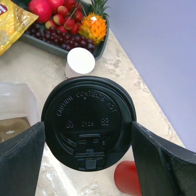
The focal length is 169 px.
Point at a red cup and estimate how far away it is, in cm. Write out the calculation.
Position in the image: (129, 179)
Edge pixels: (122, 161), (130, 194)
Apparent span = √((130 - 122)² + (194 - 161)²) = 34 px
True span ≈ 10.2 cm
Depth = focal length × true span / apparent span = 169 × 10.2 / 34 = 50.7 cm
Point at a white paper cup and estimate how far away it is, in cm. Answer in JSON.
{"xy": [81, 60], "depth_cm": 51.4}
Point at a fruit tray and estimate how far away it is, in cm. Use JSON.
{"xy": [101, 47], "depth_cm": 62.9}
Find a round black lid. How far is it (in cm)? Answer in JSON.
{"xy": [88, 113], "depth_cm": 14.2}
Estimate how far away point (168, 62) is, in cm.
60.8
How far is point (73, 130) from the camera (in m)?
0.14
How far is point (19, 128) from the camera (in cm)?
49.6
